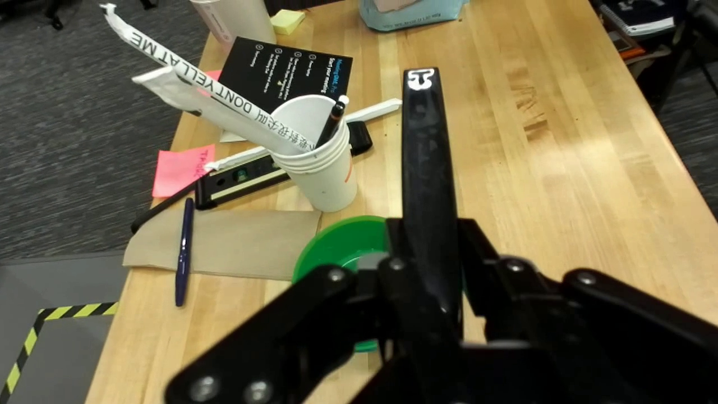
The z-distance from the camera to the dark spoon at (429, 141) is 17.0 centimeters.
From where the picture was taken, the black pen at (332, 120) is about 33.5 centimeters away.
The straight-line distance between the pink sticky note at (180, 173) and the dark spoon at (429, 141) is 45.7 centimeters.
